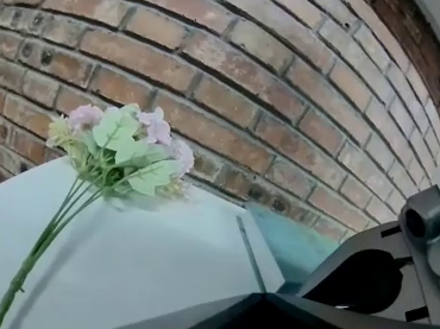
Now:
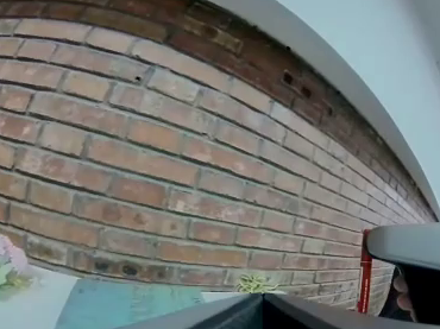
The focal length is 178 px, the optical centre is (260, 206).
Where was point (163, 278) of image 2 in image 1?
[302, 222]
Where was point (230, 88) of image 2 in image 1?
[407, 71]
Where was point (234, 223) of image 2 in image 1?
[372, 192]
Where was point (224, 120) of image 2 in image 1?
[398, 98]
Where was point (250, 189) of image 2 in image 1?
[393, 166]
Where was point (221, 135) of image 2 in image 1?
[393, 110]
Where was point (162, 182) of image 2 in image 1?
[342, 131]
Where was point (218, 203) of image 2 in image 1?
[371, 169]
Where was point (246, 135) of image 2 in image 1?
[406, 119]
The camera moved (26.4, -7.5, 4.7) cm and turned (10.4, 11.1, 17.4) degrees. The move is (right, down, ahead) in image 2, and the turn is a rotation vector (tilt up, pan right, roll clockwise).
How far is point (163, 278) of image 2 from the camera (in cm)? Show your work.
In image 1: (302, 222)
Lens distortion: too large to triangulate
Depth by eye: about 37.4 cm
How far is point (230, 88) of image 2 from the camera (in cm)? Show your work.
In image 1: (407, 71)
Lens distortion: too large to triangulate
Depth by eye: about 38.2 cm
